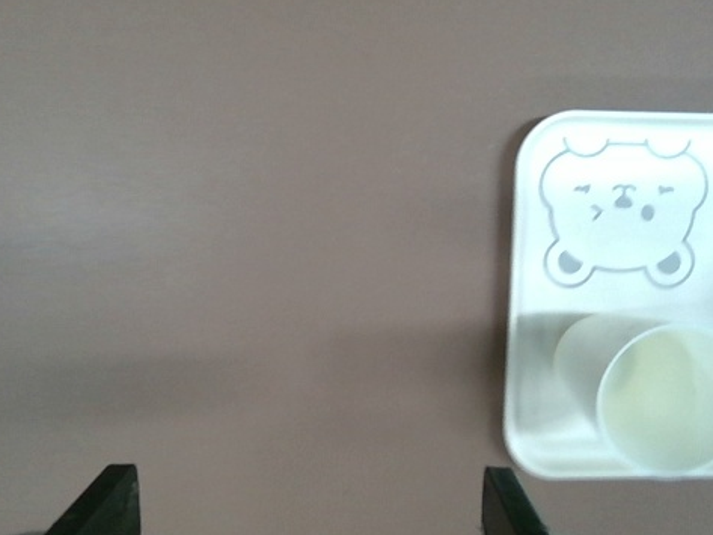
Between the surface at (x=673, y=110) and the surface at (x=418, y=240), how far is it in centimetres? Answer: 17.2cm.
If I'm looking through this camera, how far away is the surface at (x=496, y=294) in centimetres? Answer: 35.9cm.
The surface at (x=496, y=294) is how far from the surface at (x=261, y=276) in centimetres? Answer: 14.4cm.
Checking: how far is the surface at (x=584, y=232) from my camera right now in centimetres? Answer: 35.5cm.
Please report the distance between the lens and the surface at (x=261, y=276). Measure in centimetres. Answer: 35.2cm.
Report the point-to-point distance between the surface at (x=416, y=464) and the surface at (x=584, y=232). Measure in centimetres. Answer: 17.7cm.
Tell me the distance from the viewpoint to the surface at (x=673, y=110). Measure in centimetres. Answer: 35.3cm.
